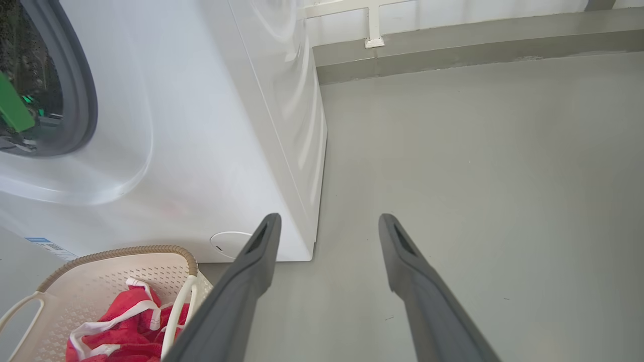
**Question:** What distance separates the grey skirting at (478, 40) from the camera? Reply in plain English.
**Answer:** From where the picture was taken, the grey skirting at (478, 40) is about 83.7 cm away.

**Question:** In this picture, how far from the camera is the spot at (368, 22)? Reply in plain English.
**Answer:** The z-distance from the camera to the spot at (368, 22) is 89.5 cm.

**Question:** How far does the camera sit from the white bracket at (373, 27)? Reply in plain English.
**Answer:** From where the picture was taken, the white bracket at (373, 27) is about 90.0 cm away.

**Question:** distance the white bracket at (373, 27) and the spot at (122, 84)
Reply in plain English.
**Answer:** distance from the white bracket at (373, 27) to the spot at (122, 84) is roughly 90.2 cm

